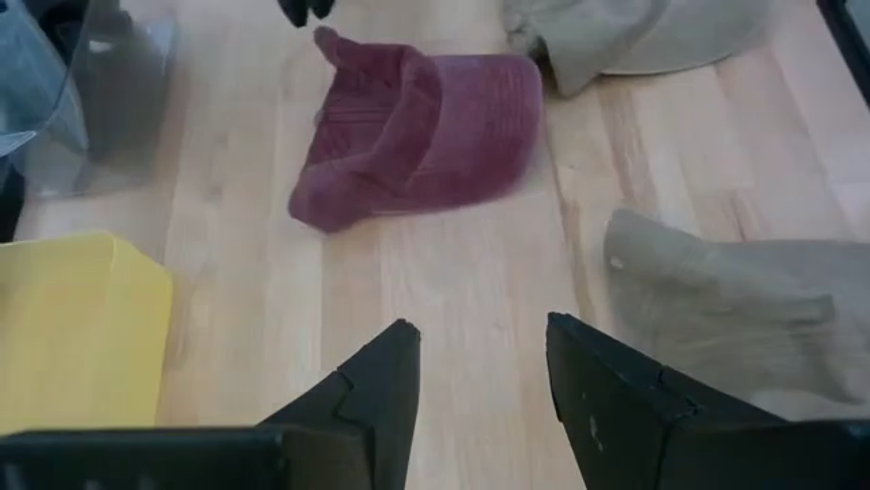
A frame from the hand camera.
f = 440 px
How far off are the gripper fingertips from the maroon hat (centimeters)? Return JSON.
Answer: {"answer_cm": 22.9}
